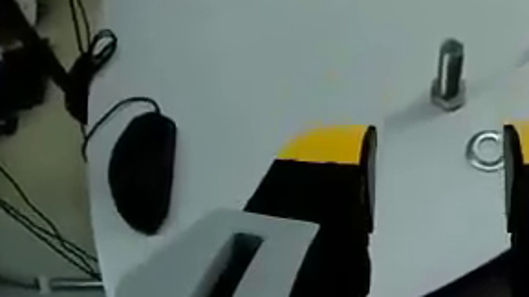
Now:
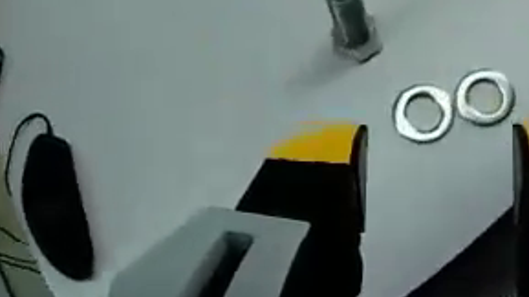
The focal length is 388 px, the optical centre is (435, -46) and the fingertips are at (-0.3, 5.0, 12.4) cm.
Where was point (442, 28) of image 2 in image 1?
[511, 95]
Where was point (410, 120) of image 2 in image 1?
[478, 155]
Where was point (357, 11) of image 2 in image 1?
[457, 69]
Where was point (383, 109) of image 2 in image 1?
[460, 145]
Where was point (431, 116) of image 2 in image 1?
[494, 154]
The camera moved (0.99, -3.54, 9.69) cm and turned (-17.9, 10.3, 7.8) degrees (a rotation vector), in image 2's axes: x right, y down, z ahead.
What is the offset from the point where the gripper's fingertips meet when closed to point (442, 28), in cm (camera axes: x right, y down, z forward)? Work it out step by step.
In image 1: (511, 95)
Lens distortion: too large to triangulate
Depth by eye ≈ 24.8 cm
Right of the camera = (x - centre x) × depth / focal length = (442 - 435) × 24.8 / 388 = 0.4 cm
Down from the camera = (y - centre y) × depth / focal length = (28 - (-46)) × 24.8 / 388 = 4.7 cm
Offset = (right, down, depth) - fingertips = (0.4, 4.7, 24.8) - (-0.3, 5.0, 12.4) = (0.7, -0.3, 12.4) cm
Between the fingers? no
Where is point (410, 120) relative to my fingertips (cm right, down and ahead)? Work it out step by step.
In image 1: (478, 155)
Lens distortion: too large to triangulate
Depth by eye ≈ 21.2 cm
Right of the camera ≈ -1.5 cm
Down from the camera ≈ 9.7 cm
Offset = (right, down, depth) - fingertips = (-1.5, 9.7, 21.2) - (-0.3, 5.0, 12.4) = (-1.2, 4.7, 8.8) cm
Between the fingers? no
